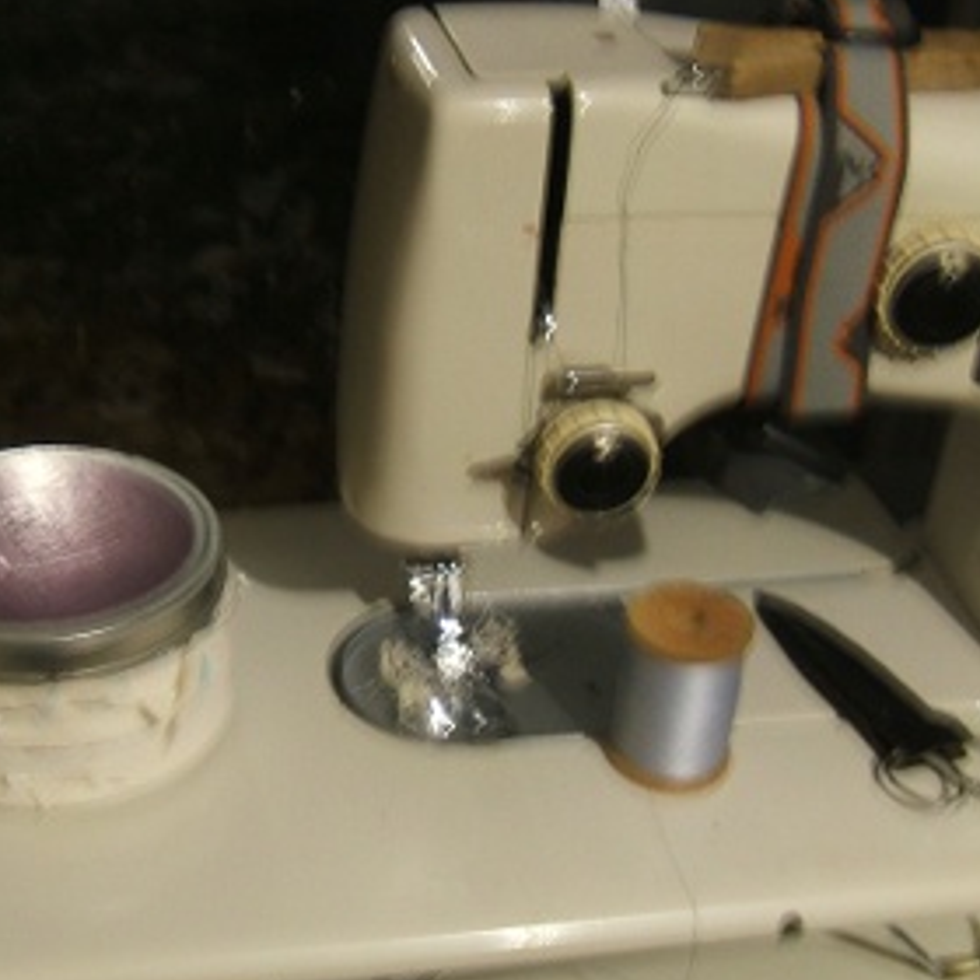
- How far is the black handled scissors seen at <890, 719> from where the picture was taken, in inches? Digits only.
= 30.9
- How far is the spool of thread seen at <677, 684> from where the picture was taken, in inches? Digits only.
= 29.4
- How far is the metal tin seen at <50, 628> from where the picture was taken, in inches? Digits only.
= 28.6
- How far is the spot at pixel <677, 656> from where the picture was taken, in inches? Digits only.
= 29.3
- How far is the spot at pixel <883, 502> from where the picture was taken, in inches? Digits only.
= 35.7
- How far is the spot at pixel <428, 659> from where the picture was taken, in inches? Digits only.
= 31.8
